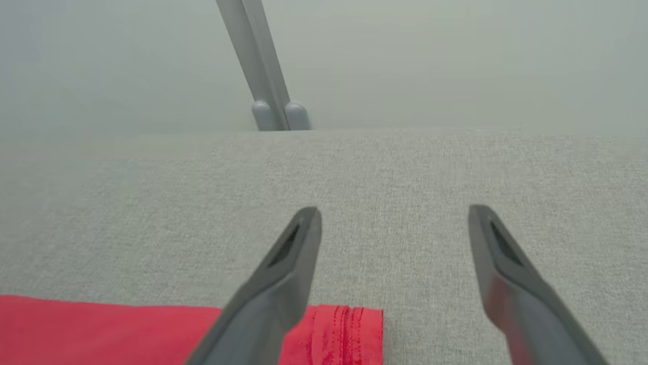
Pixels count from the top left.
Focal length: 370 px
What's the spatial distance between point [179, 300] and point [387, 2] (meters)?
0.508
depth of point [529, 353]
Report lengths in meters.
0.063
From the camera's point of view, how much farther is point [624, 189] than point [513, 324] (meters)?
0.214
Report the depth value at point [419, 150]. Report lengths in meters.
0.372
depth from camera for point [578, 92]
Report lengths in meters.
0.593
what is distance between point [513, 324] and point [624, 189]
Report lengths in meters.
0.309
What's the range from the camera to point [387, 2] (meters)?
0.571
